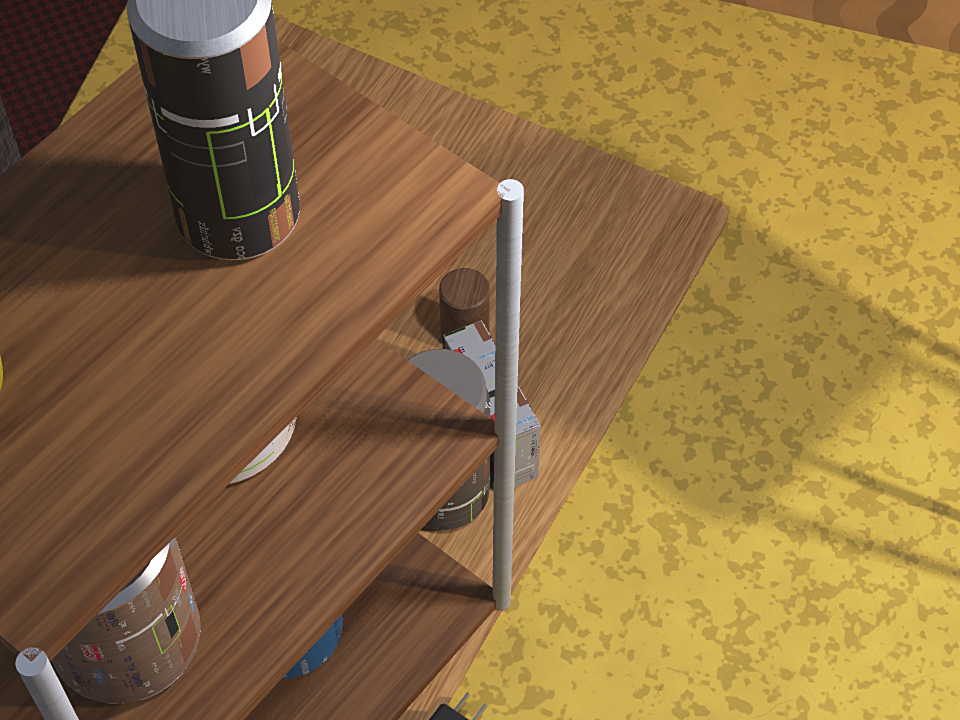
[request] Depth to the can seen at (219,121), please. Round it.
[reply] About 27in.
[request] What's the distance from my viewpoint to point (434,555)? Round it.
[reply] About 45in.
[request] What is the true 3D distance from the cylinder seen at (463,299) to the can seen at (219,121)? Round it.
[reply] About 20in.
